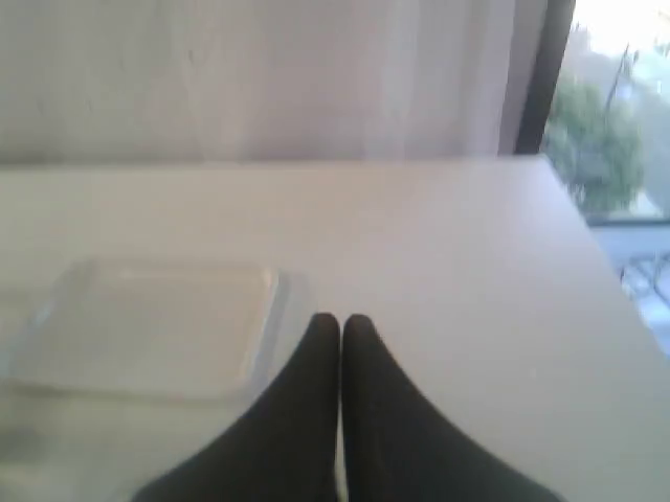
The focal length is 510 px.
(1) What depth would a depth sensor at the camera report for the white tray seen at (157, 324) (millimeters)? Don't guess: give unknown if it isn't shown.
Solution: 520 millimeters
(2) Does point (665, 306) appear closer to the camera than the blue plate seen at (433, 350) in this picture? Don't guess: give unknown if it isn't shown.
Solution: unknown
